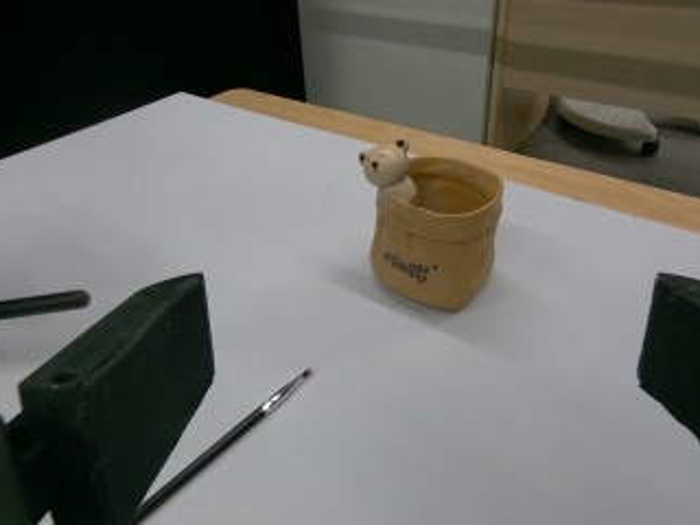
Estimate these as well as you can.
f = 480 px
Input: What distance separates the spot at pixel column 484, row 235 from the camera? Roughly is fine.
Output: roughly 28 cm
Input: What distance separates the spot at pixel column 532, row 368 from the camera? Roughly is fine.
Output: roughly 27 cm
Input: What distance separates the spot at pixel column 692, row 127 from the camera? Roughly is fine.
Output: roughly 177 cm
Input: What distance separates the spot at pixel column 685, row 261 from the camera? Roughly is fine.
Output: roughly 33 cm
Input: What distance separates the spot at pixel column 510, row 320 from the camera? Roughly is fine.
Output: roughly 30 cm
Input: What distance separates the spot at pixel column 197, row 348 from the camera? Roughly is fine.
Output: roughly 9 cm
